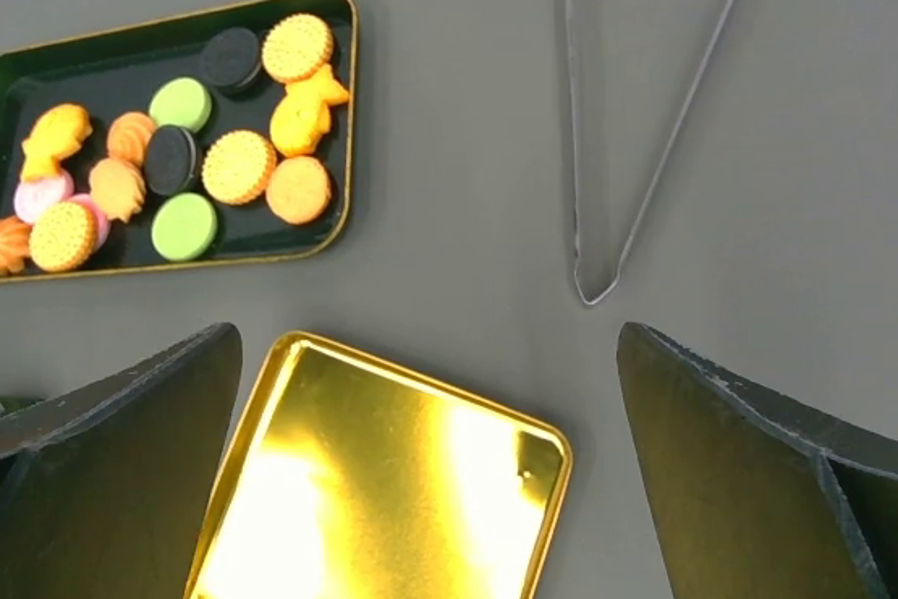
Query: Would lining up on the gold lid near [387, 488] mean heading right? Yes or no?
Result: no
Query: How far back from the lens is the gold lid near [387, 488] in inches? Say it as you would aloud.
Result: thirteen inches
